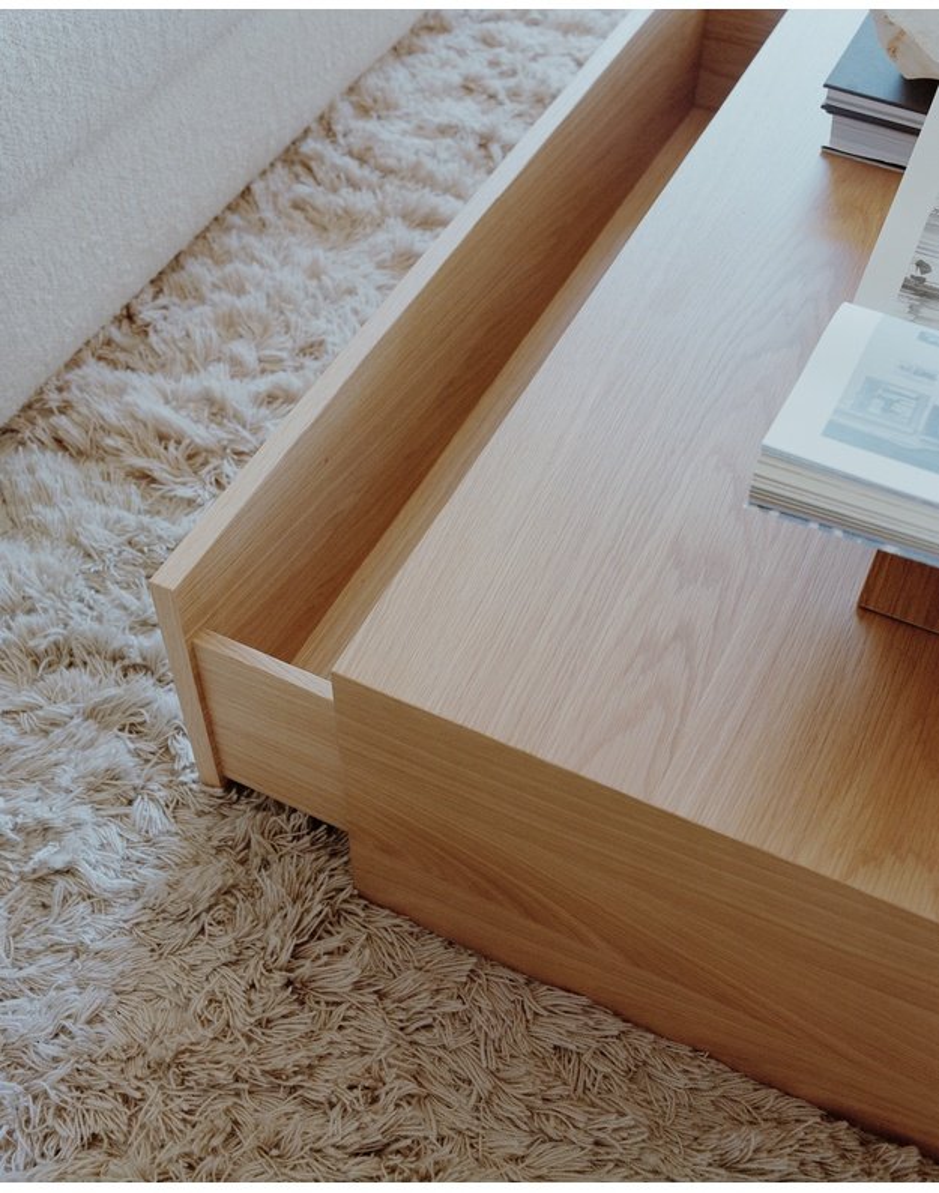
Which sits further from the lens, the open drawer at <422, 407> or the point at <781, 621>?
the open drawer at <422, 407>
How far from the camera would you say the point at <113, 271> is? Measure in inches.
about 75.1 in
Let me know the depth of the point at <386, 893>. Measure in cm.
about 149.8 cm
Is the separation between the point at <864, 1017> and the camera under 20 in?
no
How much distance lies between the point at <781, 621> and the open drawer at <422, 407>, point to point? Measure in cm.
about 45.2 cm
